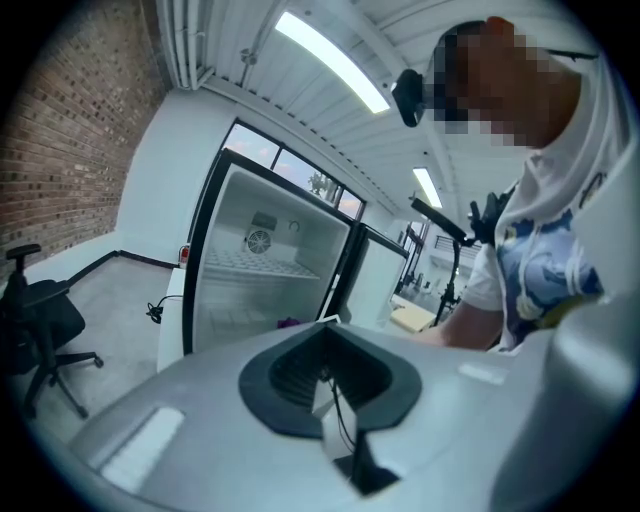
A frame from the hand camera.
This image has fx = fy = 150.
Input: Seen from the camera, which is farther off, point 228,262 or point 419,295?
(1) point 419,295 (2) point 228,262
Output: 1
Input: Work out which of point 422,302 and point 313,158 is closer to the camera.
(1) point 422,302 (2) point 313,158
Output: 2
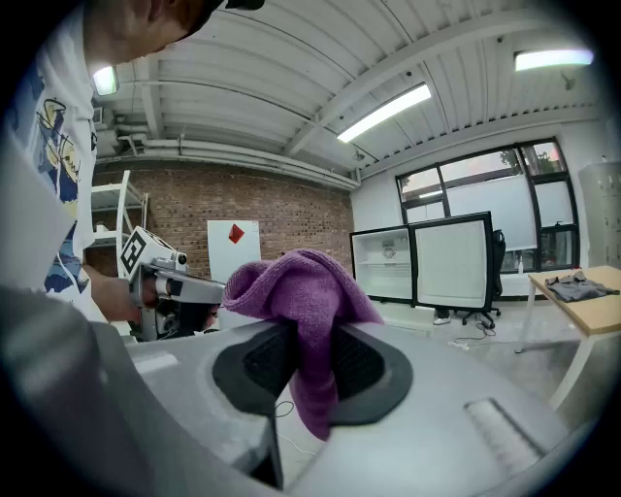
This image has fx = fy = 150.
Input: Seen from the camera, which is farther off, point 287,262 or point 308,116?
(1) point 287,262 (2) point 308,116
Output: 2
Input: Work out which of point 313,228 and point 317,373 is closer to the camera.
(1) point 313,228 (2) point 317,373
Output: 2
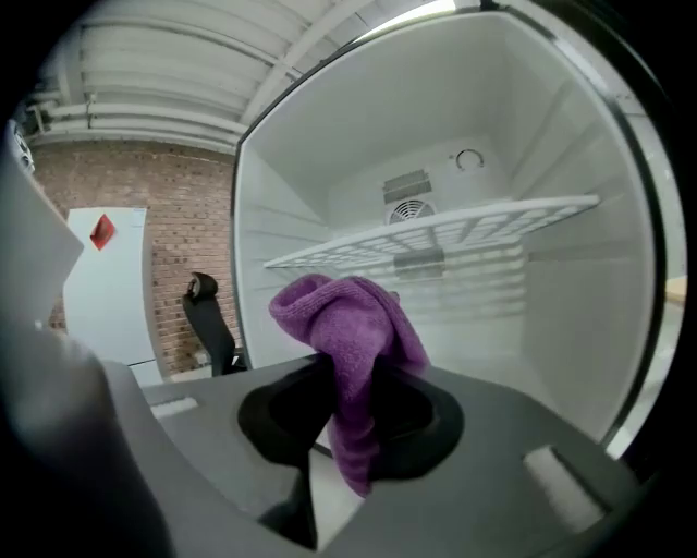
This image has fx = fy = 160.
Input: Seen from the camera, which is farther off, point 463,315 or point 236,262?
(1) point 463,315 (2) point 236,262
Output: 1
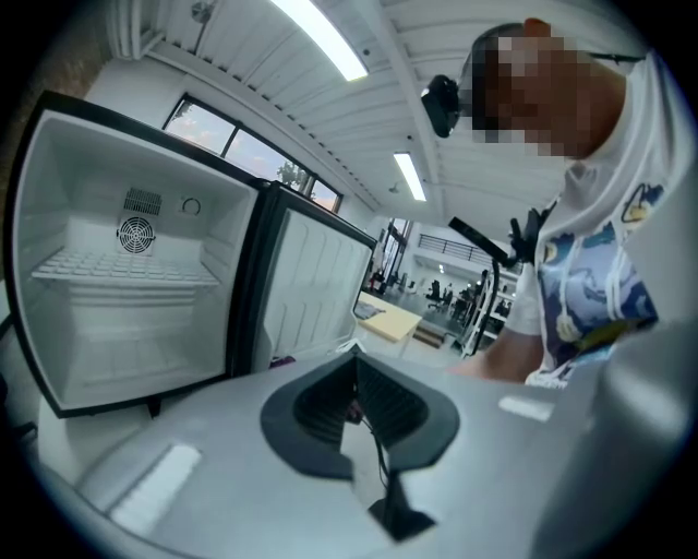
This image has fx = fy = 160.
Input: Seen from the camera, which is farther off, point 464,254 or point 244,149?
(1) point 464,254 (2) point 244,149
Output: 1
